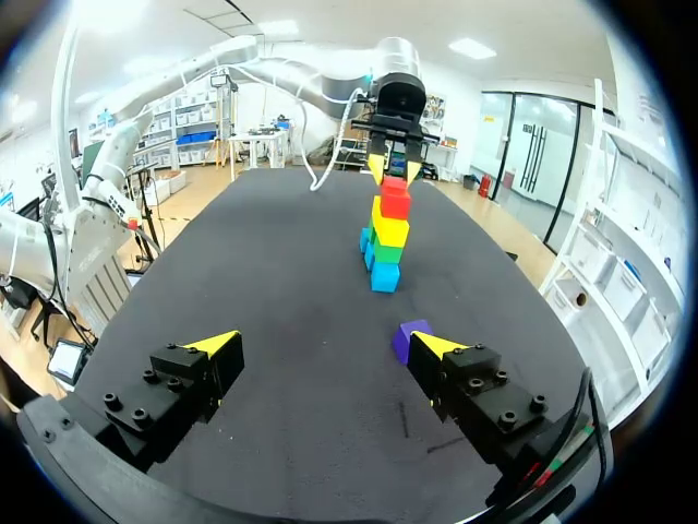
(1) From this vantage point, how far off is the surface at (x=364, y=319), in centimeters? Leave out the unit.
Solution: 25.0
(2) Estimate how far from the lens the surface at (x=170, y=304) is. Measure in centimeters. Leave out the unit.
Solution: 22.9
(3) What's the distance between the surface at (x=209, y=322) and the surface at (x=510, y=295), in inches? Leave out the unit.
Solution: 17.3
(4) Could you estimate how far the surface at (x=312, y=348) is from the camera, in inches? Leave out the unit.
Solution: 8.4
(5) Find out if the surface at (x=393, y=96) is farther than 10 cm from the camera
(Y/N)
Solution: Y
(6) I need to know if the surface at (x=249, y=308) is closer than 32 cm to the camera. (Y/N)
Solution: Y
